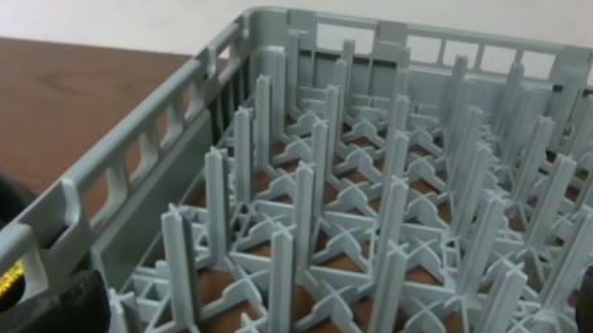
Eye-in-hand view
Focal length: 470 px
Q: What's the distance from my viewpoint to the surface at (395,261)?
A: 8.5 in
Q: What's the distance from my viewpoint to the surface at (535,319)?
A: 10.9 in
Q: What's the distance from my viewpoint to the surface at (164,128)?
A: 13.6 in
